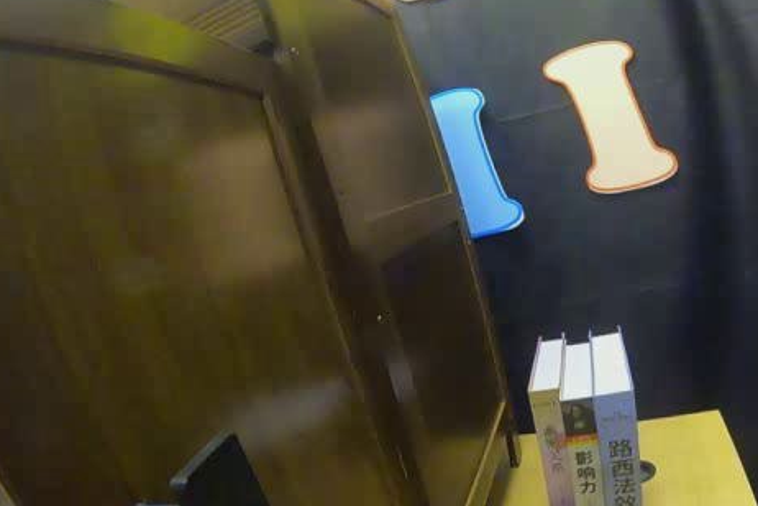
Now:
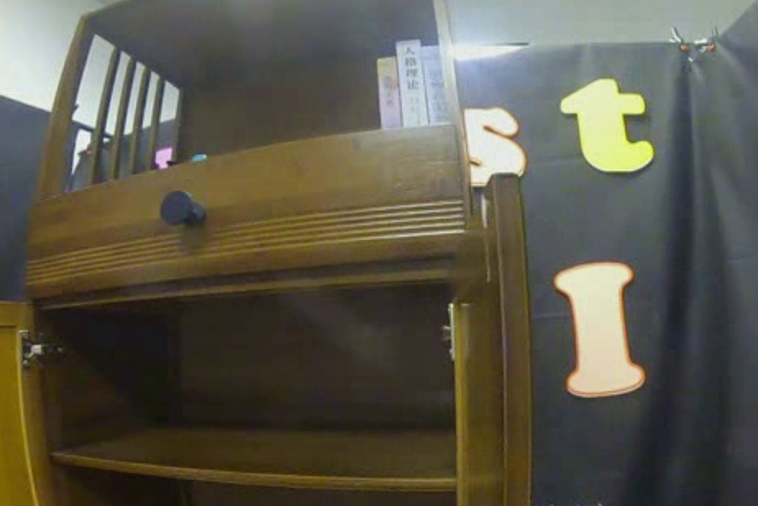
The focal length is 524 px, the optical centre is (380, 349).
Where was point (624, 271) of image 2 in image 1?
[621, 49]
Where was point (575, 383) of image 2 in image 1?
[596, 179]
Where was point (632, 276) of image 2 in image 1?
[632, 53]
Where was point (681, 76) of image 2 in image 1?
out of view
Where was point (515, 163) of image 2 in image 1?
out of view
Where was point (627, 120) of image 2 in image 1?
out of view
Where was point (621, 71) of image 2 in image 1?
out of view
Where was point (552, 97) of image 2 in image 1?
out of view
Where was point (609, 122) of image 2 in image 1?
out of view
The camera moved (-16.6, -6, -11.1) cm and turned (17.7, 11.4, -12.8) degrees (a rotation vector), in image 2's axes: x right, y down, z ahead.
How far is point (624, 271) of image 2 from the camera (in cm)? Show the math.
In image 1: (621, 49)
Lens distortion: too large to triangulate
Estimated depth ≈ 100.8 cm
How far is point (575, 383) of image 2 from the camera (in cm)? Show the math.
In image 1: (596, 179)
Lens distortion: too large to triangulate
Estimated depth ≈ 102.9 cm
